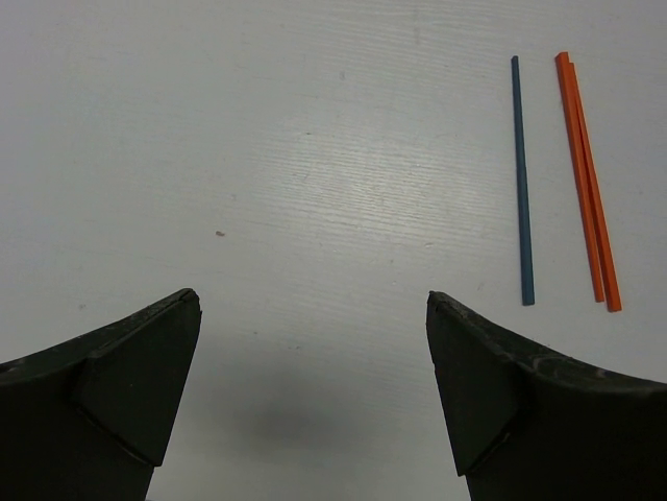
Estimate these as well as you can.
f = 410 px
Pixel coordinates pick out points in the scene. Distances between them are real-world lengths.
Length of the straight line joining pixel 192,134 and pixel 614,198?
The distance is about 32.4cm.
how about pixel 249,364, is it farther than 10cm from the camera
yes
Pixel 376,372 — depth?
Roughly 30.5cm.
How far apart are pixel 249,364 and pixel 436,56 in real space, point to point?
It's about 27.4cm.
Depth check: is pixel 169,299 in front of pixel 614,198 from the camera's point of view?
yes
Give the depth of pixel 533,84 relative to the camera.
Estimated at 30.8cm.
